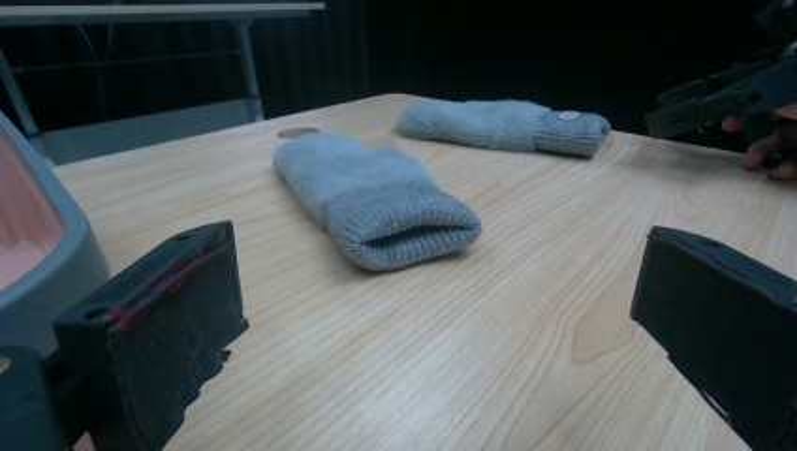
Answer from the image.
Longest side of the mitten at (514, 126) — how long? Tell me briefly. Along its longest axis, the mitten at (514, 126) measures 20.5 cm.
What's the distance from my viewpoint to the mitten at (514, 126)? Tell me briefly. The distance between the lens and the mitten at (514, 126) is 40.6 cm.
